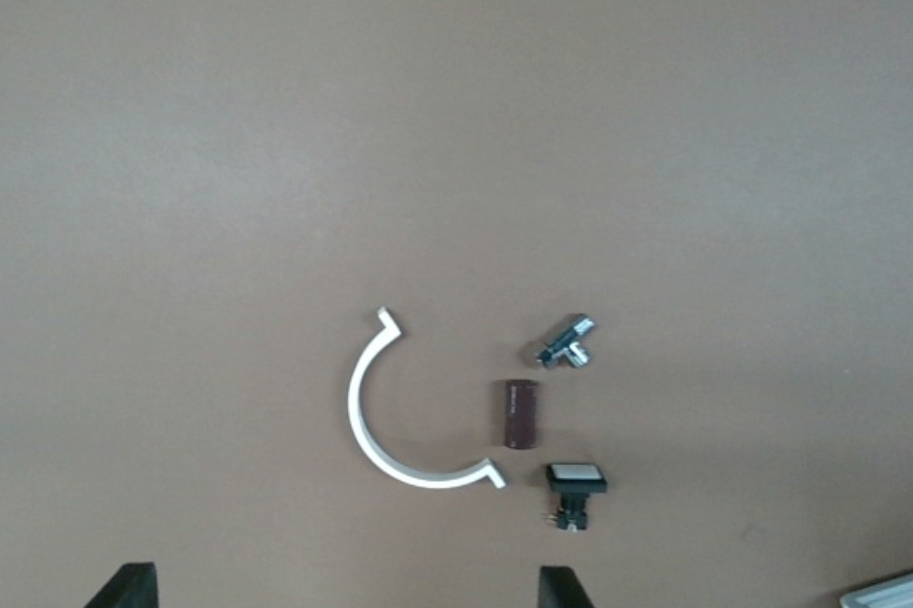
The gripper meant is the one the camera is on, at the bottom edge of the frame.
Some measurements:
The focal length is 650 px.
<question>Left or right: which way must the jaws travel to line up with the white curved clip?</question>
<answer>right</answer>
<question>Left or right: which way must the jaws travel to line up with the dark little cylinder?</question>
<answer>right</answer>
<question>Estimate depth: the white curved clip. (in cm) Digits only.</question>
<answer>60.9</answer>
